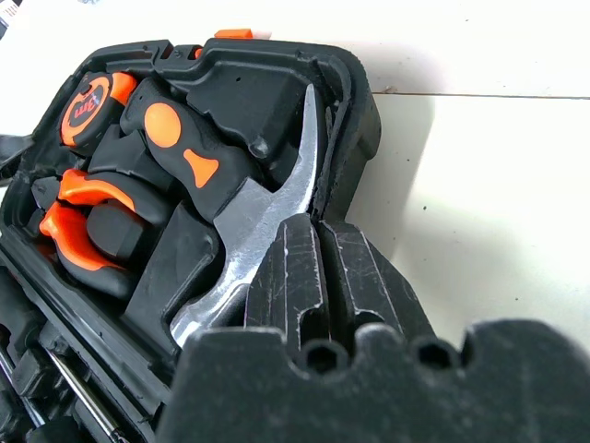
viewer distance to the point at <407, 26>: 0.158 m
real distance the point at <247, 245> to the point at <407, 26>: 0.121 m
distance camera to the point at <271, 279>: 0.070 m
depth reading for the point at <535, 329>: 0.050 m
